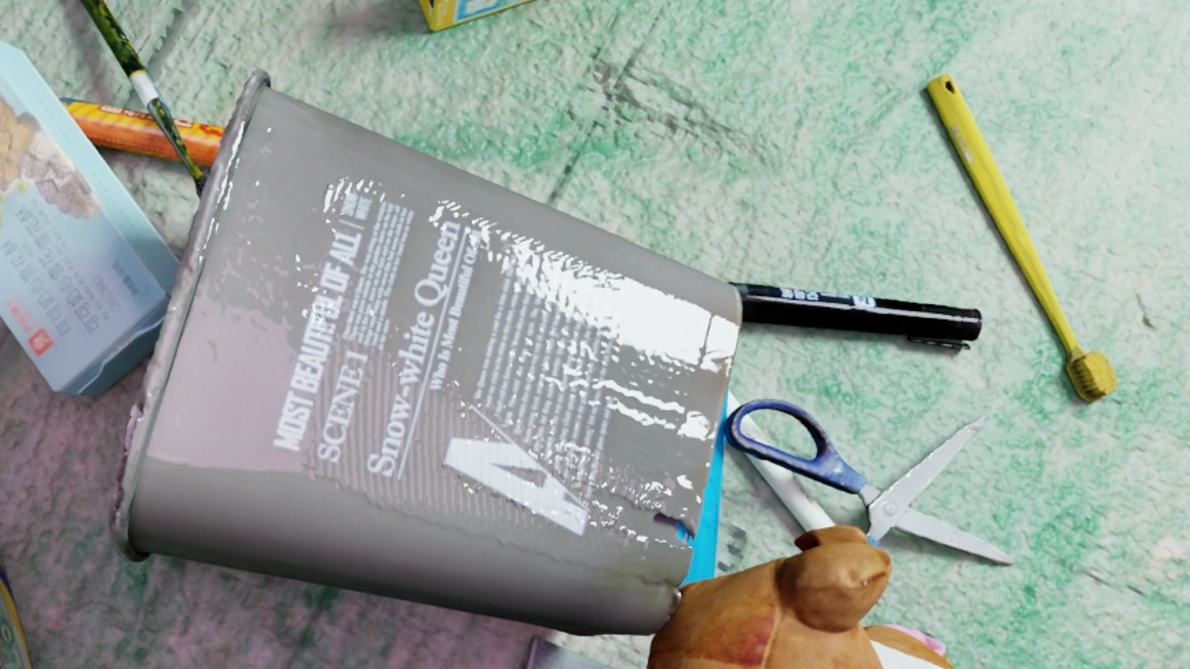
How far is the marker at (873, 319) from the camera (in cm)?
64.9
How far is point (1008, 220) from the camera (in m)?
0.654
